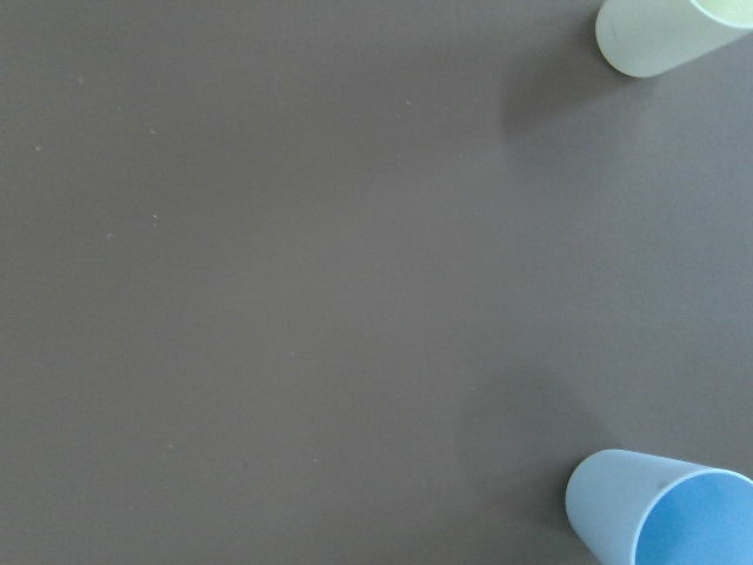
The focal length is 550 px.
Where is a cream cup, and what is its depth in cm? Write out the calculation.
Pixel: (659, 37)
Edges: (595, 38), (740, 38)
Apparent span = 740 - 595 = 145 px
Actual span ≈ 8.4 cm
Distance = focal length · actual span / apparent span = 550 · 8.4 / 145 = 31.9 cm
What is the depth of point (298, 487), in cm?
29.4
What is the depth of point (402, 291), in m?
0.31
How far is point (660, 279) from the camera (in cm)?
33.2
